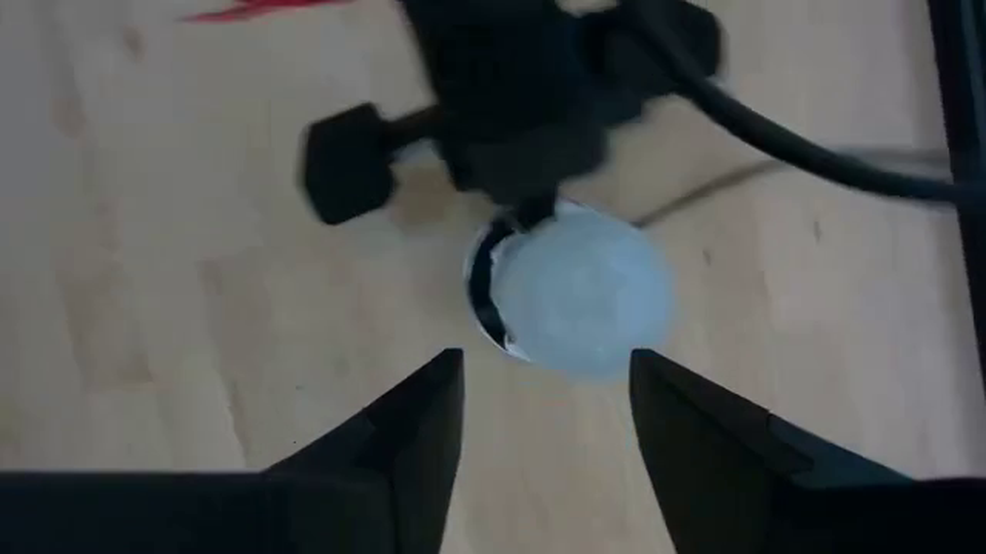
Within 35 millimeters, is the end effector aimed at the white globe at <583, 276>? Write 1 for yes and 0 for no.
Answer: 1
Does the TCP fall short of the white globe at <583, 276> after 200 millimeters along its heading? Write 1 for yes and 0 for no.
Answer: 0
